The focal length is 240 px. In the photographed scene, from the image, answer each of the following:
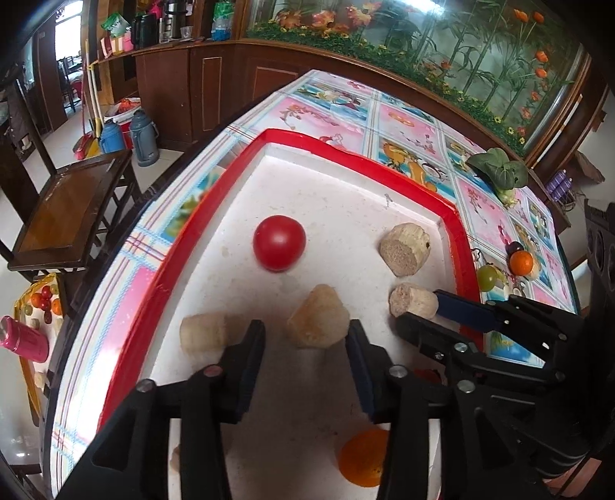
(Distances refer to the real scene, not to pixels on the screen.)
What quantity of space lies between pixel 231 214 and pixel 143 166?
1.432 meters

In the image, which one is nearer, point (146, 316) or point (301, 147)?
point (146, 316)

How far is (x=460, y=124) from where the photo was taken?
84.0 centimetres

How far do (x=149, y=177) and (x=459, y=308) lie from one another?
4.777 ft

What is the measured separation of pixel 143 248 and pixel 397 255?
6.62 inches

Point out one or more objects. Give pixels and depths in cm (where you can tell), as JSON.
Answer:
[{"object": "red tomato", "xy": [280, 248], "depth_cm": 12.9}, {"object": "red-rimmed white tray", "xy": [457, 235], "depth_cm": 18.3}, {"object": "orange fruit", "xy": [363, 458], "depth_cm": 7.9}, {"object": "wooden chair", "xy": [69, 208]}]

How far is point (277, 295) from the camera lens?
0.455 feet

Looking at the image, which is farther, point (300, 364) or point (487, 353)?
point (487, 353)

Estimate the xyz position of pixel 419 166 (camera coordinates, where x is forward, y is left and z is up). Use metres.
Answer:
(0.271, -0.154, 0.132)

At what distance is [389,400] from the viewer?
0.213ft

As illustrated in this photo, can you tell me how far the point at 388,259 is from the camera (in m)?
0.163

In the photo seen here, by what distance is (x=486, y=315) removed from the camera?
0.396ft

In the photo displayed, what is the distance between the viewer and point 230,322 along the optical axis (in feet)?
0.408

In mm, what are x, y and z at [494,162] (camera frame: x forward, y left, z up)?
(294, -345, 185)

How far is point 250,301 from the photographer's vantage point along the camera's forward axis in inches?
5.24

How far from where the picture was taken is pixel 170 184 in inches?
5.92

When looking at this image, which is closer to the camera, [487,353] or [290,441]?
[290,441]

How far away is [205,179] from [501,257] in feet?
1.124
